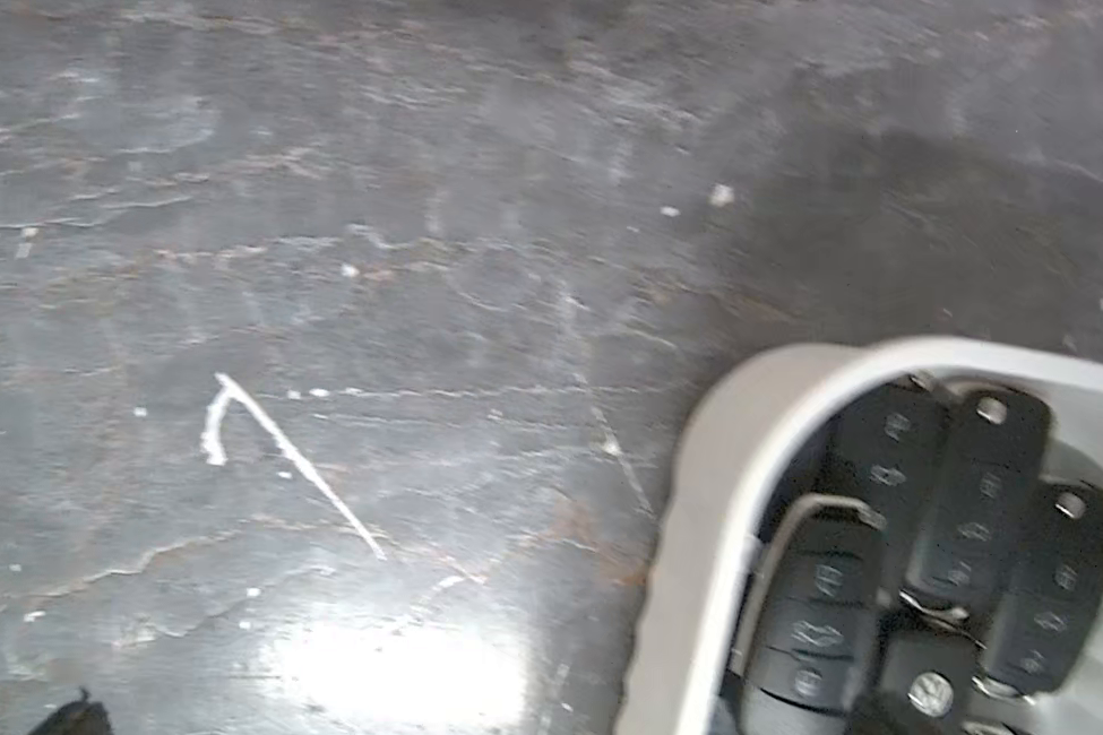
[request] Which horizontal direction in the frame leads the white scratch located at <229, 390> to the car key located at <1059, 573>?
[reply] right
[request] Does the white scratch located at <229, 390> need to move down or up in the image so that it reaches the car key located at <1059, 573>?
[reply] down
